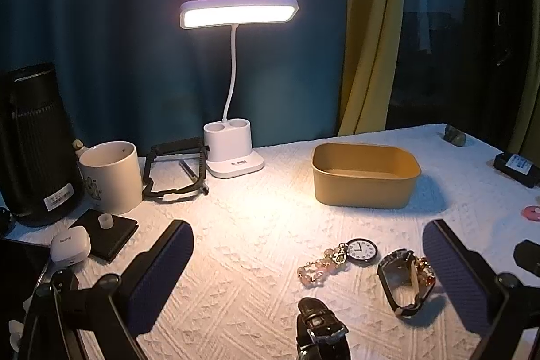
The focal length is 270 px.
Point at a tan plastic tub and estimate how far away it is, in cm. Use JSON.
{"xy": [380, 181], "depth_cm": 36.5}
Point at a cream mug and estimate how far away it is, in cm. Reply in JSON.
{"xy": [109, 165], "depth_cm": 29.8}
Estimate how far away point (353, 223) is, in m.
0.36
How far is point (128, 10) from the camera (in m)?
0.39
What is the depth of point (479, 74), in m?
1.05
